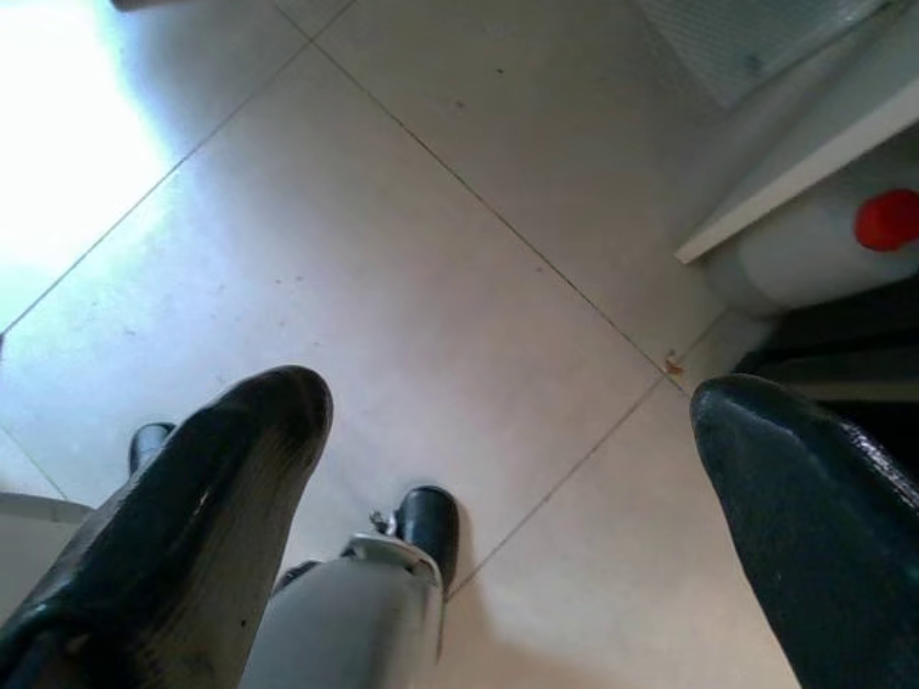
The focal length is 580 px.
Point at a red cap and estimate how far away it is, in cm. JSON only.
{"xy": [892, 220], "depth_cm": 43.6}
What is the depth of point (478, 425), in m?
0.66
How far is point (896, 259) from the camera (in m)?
0.45
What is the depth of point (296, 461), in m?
0.09
